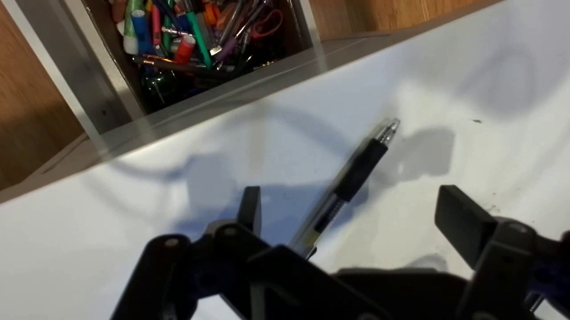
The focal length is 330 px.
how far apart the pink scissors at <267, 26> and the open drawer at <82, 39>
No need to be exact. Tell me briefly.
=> approx 10 in
